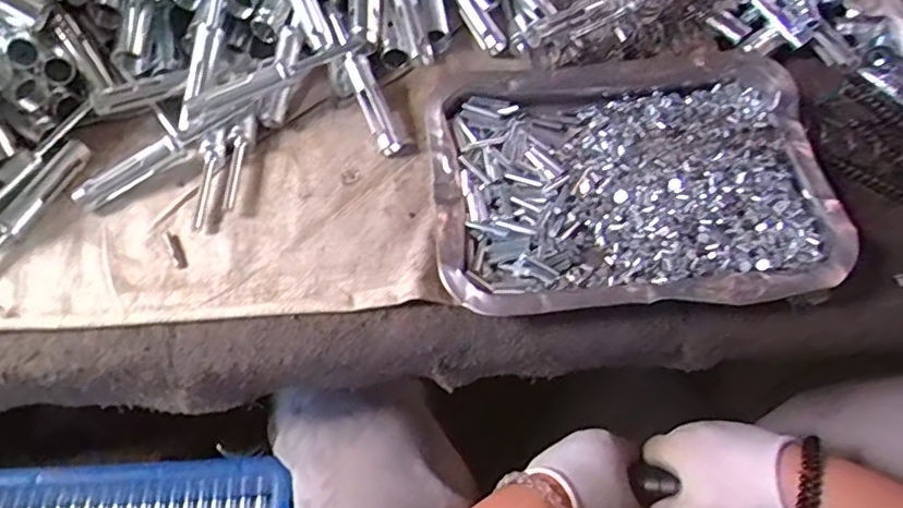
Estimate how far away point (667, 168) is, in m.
0.431
